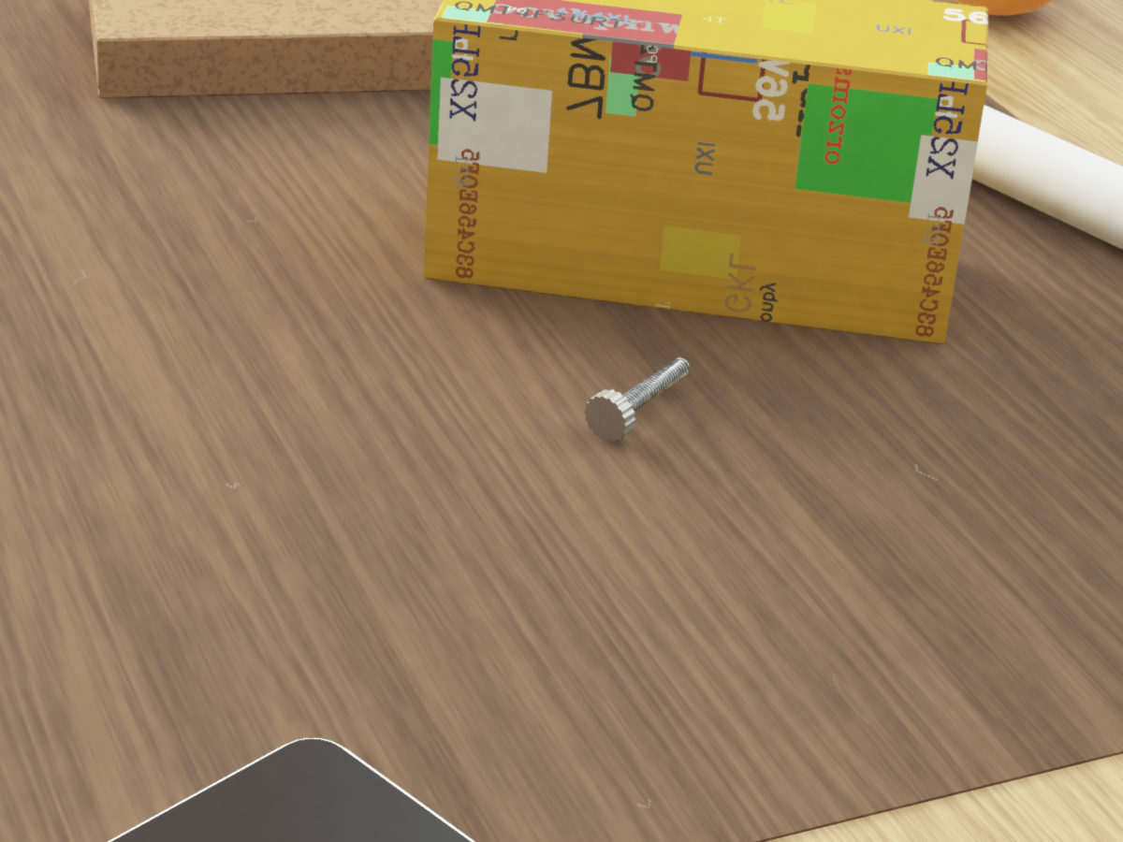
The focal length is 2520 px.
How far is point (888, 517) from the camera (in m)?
0.695
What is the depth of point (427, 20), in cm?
91.1
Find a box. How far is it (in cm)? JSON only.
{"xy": [709, 154], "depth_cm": 75.7}
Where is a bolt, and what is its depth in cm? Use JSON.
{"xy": [620, 409], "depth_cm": 71.1}
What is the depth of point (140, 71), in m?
0.888
